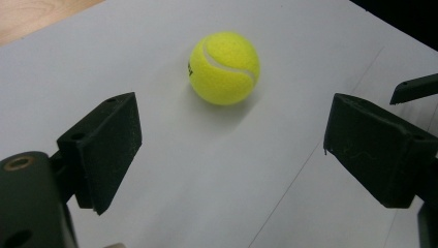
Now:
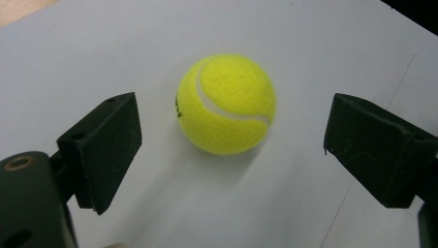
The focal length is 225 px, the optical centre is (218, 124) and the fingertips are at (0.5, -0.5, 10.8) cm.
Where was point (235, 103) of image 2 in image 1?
[229, 60]
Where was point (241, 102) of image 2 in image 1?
[233, 59]
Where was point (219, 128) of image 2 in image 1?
[218, 77]
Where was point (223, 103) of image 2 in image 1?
[220, 59]
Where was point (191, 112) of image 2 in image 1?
[199, 67]
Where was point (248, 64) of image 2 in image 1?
[239, 37]
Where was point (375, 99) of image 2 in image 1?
[347, 79]
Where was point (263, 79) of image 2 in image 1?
[249, 46]
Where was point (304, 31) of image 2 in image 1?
[290, 26]
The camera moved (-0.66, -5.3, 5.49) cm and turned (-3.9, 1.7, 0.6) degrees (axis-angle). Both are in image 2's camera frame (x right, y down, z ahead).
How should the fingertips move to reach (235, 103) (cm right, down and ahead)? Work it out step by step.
Same point in image 1: (229, 60)
Lens distortion: small
Corrected for the turn = (229, 60) rotated by (3.9, -1.7, -0.6) degrees = (222, 43)
Disparity in y = 43 - 103 = -60 px
Pixels from centre = 43 - 124 = -81 px
Depth = (focal length * move down - pixels from centre * move ahead) / disparity = (225 * (-5.3) - (-81) * 5.49) / (-60) = (-1192.5 - (-444.69)) / (-60) = -747.81 / (-60) = 12.5 cm
Right of the camera = (x - centre x) * depth / focal length = (235 - 218) * 12.5 / 225 = 0.9 cm
Down from the camera = (y - centre y) * depth / focal length = (103 - 124) * 12.5 / 225 = -1.2 cm
Offset = (right, down, depth) - fingertips = (0.9, -1.2, 12.5) - (0.5, -0.5, 10.8) = (0.4, -0.7, 1.7) cm
Between the fingers? no
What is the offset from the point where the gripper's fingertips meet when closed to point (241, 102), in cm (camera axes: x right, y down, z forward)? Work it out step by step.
Same point in image 1: (233, 59)
Lens distortion: small
Corrected for the turn = (233, 59) rotated by (3.9, -1.7, -0.6) degrees = (226, 42)
Disparity in y = 42 - 102 = -60 px
Pixels from centre = 42 - 124 = -82 px
Depth = (focal length * move down - pixels from centre * move ahead) / disparity = (225 * (-5.3) - (-82) * 5.49) / (-60) = (-1192.5 - (-450.18)) / (-60) = -742.32 / (-60) = 12.4 cm
Right of the camera = (x - centre x) * depth / focal length = (241 - 218) * 12.4 / 225 = 1.3 cm
Down from the camera = (y - centre y) * depth / focal length = (102 - 124) * 12.4 / 225 = -1.2 cm
Offset = (right, down, depth) - fingertips = (1.3, -1.2, 12.4) - (0.5, -0.5, 10.8) = (0.8, -0.7, 1.6) cm
Between the fingers? no
